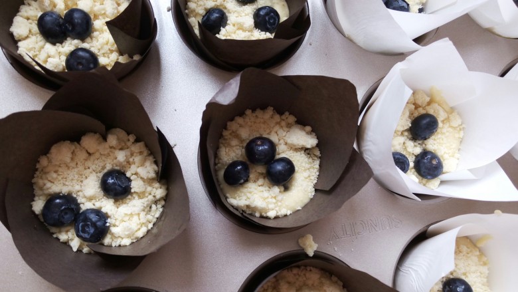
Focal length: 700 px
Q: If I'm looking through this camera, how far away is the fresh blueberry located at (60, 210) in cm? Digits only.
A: 31.0
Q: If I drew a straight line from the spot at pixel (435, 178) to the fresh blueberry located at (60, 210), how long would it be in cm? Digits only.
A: 18.2
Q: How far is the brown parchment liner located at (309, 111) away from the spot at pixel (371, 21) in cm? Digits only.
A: 5.4
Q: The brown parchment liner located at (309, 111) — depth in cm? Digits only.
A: 33.8
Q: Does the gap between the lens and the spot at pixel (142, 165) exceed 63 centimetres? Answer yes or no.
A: No.
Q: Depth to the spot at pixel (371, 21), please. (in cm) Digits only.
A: 34.0
